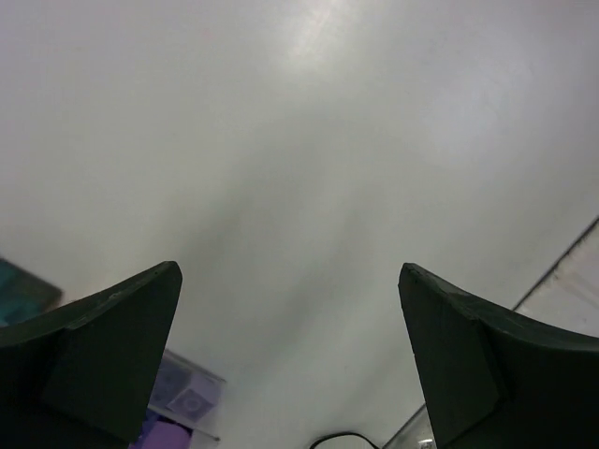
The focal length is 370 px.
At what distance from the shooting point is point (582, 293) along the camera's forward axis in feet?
1.017

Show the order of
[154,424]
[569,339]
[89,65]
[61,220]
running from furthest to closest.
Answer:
[154,424], [61,220], [89,65], [569,339]

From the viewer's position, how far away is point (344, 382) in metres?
0.341

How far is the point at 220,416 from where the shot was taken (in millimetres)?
351

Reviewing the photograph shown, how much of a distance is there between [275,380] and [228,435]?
3.25 inches

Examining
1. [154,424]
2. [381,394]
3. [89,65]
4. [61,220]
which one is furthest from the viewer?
[381,394]

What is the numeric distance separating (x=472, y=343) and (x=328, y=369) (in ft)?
0.889

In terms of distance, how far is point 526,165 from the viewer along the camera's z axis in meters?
0.278

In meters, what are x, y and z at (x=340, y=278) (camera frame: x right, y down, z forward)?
(0.032, 0.041, 0.306)

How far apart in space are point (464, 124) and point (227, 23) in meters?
0.182

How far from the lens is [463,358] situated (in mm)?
90

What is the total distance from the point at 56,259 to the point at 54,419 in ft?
0.868

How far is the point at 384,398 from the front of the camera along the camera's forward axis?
1.142 ft

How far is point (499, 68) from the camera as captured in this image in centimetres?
25.6

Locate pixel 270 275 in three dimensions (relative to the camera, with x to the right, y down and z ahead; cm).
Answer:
(-2.6, 3.8, 30.4)

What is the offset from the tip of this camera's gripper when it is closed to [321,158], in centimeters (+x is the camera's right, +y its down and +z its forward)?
(2.0, -6.9, 12.5)

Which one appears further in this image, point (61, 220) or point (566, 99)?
point (61, 220)

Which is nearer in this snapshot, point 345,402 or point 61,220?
point 61,220

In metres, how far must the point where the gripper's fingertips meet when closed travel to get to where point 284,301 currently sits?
0.169

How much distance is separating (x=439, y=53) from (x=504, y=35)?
4.5 cm

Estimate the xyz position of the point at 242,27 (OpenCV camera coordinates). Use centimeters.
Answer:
(-4.0, -13.6, 24.5)

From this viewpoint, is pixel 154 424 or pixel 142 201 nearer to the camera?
pixel 142 201

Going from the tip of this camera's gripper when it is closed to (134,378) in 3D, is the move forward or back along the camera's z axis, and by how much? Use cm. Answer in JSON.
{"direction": "back", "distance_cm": 3.9}

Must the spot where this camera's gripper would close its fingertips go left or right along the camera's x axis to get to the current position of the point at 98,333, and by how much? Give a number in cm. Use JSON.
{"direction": "left", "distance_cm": 4.6}

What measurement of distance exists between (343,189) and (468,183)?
9.7cm

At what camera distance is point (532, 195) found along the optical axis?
0.286m

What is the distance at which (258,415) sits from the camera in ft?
1.155
